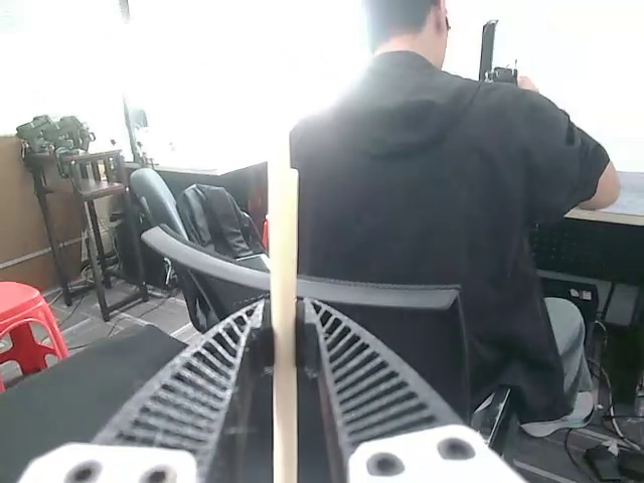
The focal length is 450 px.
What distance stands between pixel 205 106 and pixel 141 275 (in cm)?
96.7

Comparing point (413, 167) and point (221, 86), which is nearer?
point (413, 167)

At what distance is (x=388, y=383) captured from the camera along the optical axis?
0.10 m

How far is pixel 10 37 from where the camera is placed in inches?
80.49

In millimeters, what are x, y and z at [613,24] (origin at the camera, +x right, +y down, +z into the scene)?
(826, -640, 1332)

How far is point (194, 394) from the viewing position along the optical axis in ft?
0.30

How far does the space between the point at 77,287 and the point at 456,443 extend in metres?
2.70

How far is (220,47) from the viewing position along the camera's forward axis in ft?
7.53

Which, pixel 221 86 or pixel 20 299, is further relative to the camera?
pixel 221 86

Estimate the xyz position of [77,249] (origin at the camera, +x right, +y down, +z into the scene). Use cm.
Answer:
(-131.2, 3.7, 234.7)

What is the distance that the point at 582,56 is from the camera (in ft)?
4.58

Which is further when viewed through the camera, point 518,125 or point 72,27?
point 72,27

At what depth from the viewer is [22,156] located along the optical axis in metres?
2.05

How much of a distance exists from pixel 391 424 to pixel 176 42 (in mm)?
2712

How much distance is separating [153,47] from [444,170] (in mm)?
2477

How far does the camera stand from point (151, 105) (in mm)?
2670

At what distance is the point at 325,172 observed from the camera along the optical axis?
0.58 meters

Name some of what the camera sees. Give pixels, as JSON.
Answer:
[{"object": "chopstick", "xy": [283, 242]}]
